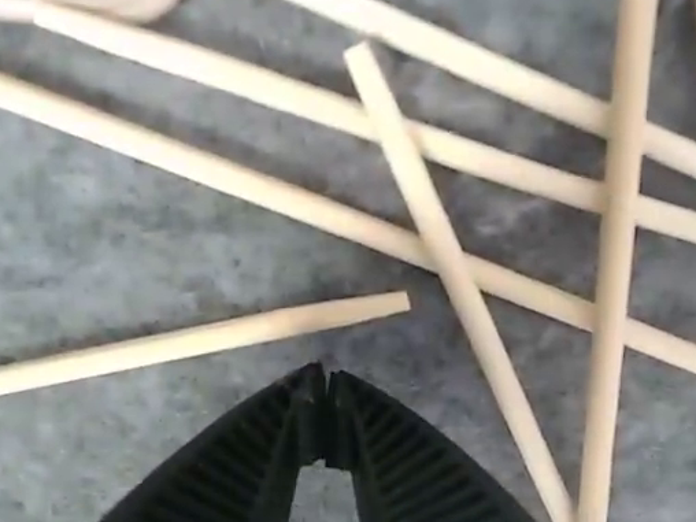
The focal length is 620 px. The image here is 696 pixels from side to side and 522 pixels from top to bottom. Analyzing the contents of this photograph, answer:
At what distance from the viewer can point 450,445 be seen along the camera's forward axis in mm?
101

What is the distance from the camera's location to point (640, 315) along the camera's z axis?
0.439ft

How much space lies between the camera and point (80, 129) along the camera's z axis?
0.12m

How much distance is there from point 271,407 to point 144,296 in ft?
0.12

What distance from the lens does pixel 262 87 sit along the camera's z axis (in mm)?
115

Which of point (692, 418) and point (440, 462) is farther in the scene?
point (692, 418)

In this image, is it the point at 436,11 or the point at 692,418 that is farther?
the point at 692,418

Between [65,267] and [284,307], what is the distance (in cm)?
4.4

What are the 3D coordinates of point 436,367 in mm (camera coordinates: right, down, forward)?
(19, 23, 134)

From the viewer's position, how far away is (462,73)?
11.6 centimetres

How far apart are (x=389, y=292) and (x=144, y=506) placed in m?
0.06

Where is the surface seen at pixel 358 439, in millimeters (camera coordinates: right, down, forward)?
(2, 30, 104)

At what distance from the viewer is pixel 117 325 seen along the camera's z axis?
12.8cm

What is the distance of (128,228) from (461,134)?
0.221 feet

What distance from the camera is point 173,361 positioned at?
131mm

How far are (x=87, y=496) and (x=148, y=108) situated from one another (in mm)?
87

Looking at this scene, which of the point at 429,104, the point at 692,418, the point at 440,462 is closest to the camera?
the point at 440,462

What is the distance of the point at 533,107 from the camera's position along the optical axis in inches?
4.67

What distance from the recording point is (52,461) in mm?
136

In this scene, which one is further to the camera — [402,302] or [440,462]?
[402,302]

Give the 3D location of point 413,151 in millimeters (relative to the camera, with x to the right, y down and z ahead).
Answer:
(12, -21, 118)

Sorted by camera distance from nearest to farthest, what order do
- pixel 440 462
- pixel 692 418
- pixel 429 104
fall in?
pixel 440 462 → pixel 429 104 → pixel 692 418

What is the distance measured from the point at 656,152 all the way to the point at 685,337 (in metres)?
0.04
